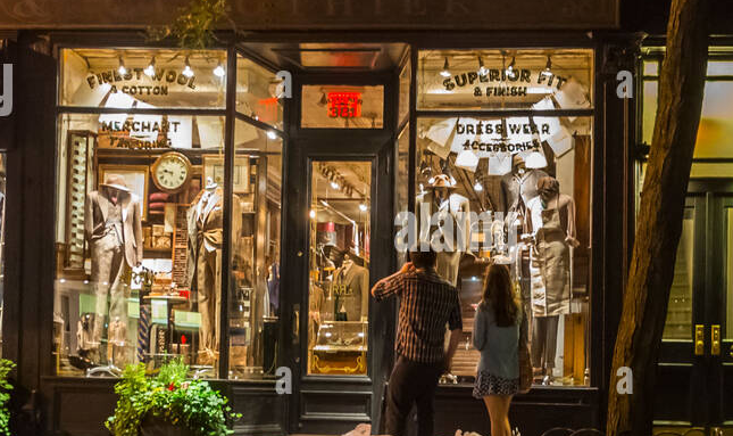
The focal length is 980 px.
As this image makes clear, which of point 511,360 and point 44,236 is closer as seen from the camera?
point 511,360

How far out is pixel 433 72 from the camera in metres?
11.2

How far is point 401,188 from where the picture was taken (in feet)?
36.6

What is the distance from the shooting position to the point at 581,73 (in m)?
10.9

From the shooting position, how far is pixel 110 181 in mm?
11896

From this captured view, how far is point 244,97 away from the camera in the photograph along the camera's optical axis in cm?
1179

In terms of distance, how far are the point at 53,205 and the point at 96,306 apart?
1.24 meters

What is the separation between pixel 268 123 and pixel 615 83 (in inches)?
165

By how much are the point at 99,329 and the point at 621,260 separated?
6.02 m

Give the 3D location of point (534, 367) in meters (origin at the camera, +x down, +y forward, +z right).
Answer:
(1.64, 10.63, 1.86)

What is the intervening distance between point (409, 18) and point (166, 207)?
3611mm

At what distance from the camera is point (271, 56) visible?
11.9 metres

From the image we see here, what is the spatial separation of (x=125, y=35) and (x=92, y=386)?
3979 mm

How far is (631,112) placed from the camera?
10583 millimetres

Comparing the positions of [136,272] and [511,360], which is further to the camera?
[136,272]

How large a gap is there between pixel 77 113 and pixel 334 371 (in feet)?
13.9

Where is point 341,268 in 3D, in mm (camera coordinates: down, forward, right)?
(621, 12127, -298)

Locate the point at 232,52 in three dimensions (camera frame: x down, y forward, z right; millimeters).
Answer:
(-1858, 11485, -1502)

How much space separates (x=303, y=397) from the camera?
11870mm

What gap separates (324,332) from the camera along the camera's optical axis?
39.6ft
